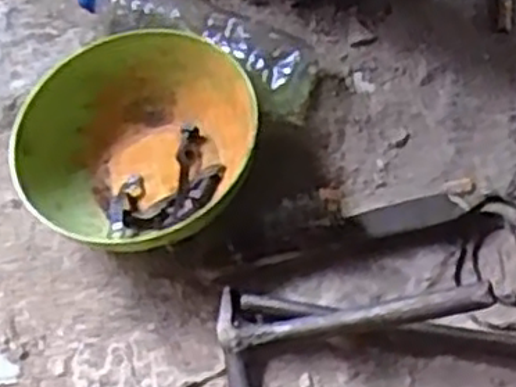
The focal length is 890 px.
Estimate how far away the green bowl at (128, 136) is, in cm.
73.6
